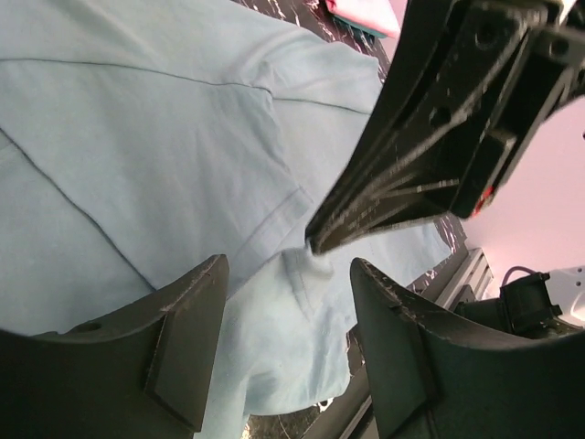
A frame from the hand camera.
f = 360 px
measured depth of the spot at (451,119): 144 millimetres
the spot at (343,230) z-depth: 170 millimetres
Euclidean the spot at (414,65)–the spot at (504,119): 50 millimetres
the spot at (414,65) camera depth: 153 millimetres
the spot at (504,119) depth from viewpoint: 163 millimetres
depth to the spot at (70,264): 190 millimetres
